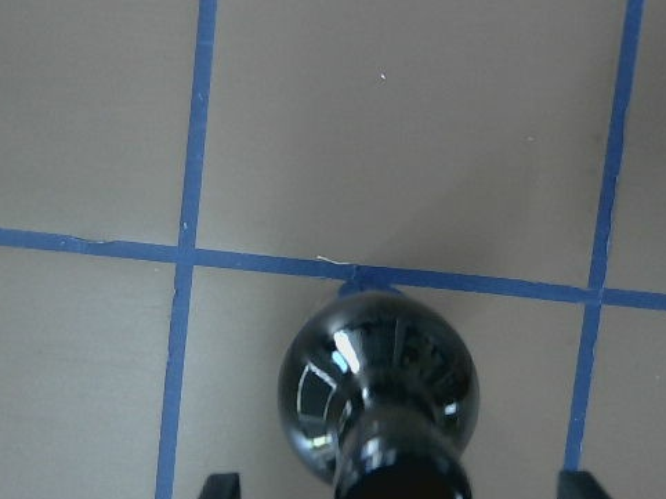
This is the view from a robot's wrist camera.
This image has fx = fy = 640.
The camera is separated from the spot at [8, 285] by 37.7 centimetres.
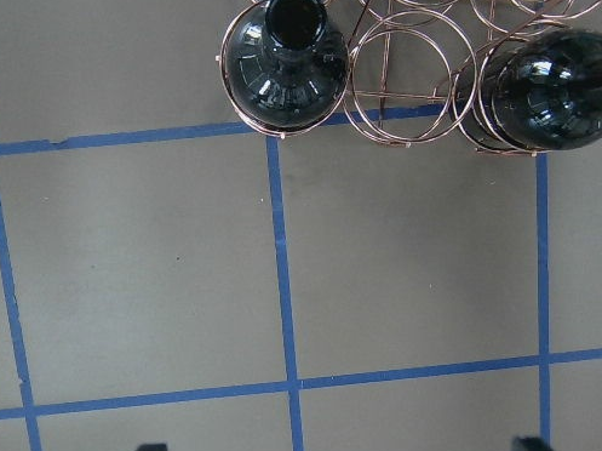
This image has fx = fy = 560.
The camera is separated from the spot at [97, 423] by 51.7 centimetres.
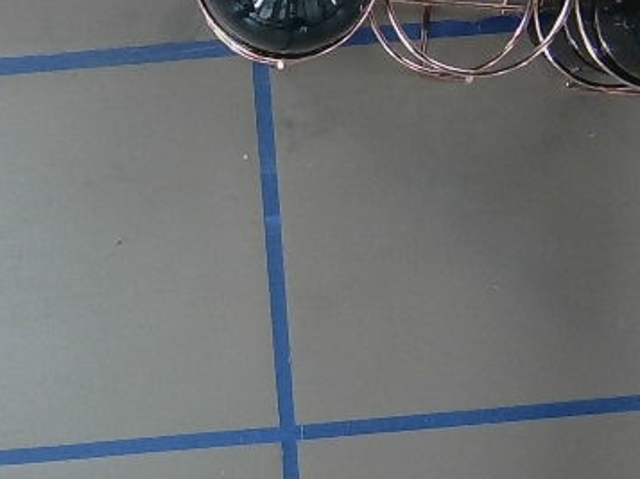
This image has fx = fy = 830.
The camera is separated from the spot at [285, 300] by 50.7 centimetres.
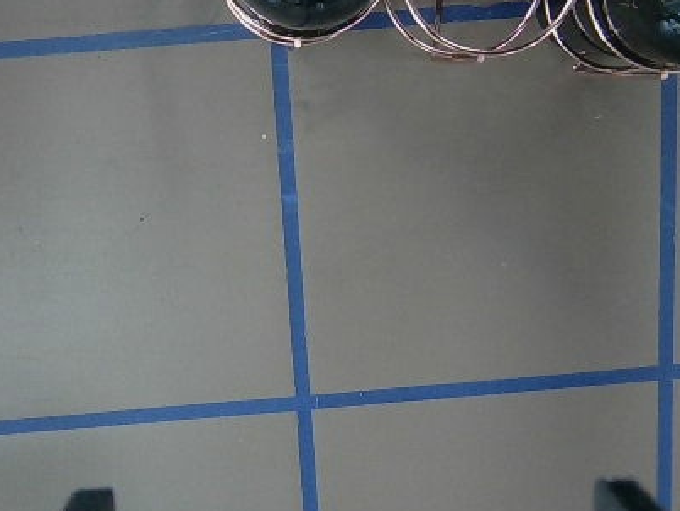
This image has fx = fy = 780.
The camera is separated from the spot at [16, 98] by 45.7 centimetres.
